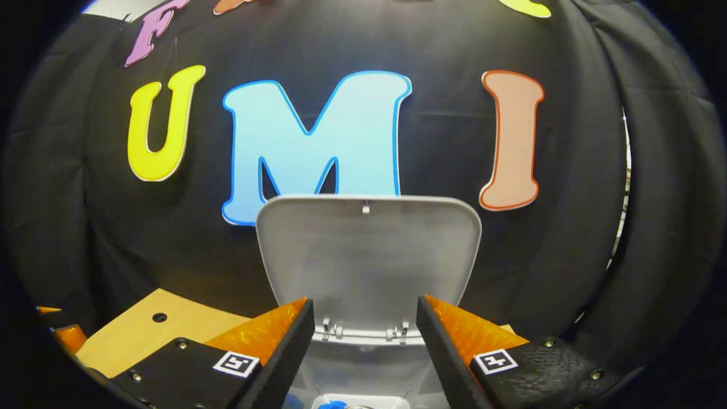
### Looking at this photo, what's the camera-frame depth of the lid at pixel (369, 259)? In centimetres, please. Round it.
I'd estimate 20 cm.

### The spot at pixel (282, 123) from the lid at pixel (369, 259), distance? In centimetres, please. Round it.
Roughly 30 cm in a straight line.

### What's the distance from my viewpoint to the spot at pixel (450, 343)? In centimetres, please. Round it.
The depth is 9 cm.

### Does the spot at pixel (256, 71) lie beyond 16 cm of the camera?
yes

